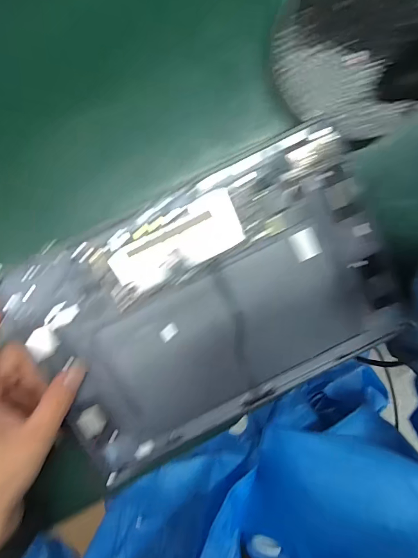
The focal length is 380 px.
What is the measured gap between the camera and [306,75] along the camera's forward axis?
0.276 meters

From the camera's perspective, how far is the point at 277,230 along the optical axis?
10.70 inches

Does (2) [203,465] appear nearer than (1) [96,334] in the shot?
No

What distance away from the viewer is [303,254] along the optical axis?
0.275 m

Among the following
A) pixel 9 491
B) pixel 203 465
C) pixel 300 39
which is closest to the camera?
pixel 9 491

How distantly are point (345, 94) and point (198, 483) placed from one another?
31.5 cm

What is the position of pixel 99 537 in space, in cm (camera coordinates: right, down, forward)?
(-8.5, 20.1, 28.1)

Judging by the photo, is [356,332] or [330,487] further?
[356,332]

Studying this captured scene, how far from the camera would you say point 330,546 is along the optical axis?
230mm

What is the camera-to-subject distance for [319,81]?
27.7 centimetres

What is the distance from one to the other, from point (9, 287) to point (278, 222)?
189 mm

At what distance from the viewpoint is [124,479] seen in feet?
0.904

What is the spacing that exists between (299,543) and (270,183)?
246 mm

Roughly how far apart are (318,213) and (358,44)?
11.9 cm

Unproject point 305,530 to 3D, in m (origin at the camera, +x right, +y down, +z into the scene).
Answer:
(0.067, 0.173, 0.247)

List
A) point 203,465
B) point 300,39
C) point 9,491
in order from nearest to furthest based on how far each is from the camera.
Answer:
point 9,491
point 300,39
point 203,465

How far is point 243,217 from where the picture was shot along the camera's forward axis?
0.266 m

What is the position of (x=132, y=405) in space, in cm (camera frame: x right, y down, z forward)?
(-5.6, 9.4, 27.4)

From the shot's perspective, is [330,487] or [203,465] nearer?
[330,487]

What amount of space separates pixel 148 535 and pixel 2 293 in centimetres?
20.3

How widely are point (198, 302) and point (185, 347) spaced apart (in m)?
0.035

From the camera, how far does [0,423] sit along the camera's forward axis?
23.4 cm

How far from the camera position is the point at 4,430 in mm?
234
